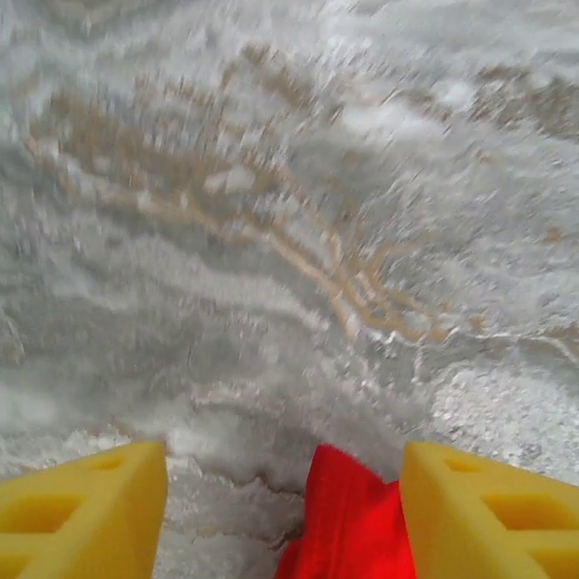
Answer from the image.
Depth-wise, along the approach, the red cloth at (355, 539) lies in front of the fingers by 0.6 in.
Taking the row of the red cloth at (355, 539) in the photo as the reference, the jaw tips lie above it.
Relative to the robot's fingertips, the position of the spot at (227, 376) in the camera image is higher.
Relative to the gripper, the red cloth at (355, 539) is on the right.
